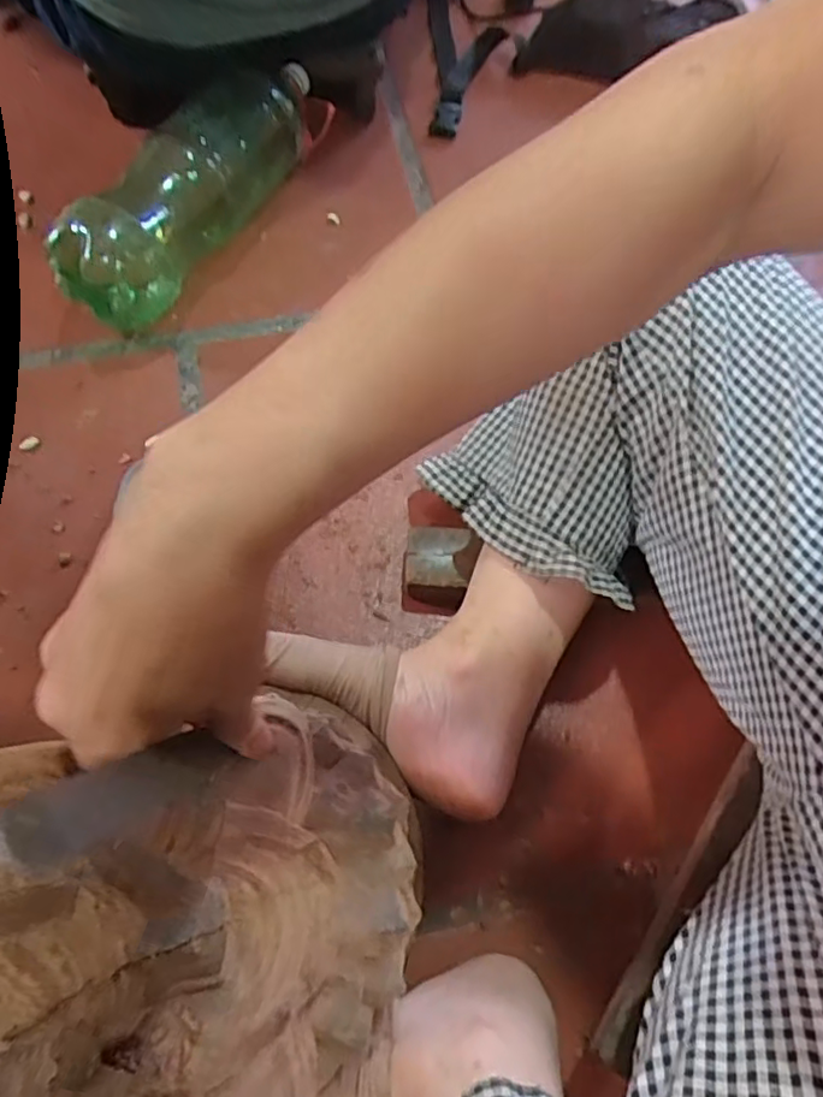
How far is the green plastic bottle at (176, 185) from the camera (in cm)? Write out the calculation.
Edges: (296, 66), (83, 305)
Physical span: about 28.6 cm
Apparent span = sqrt((296 - 83)^2 + (305 - 66)^2) = 320 px
Focal length: about 700 px
Distance from the camera = focal length * physical span / apparent span = 700 * 28.6 / 320 = 62.6 cm
